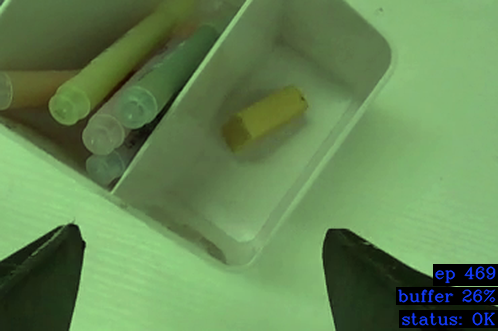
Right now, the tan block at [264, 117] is 3.5 in from the gripper tips.
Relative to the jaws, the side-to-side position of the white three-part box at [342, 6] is 1.8 in to the right.
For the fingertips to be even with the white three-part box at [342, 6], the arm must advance 2.7 in.
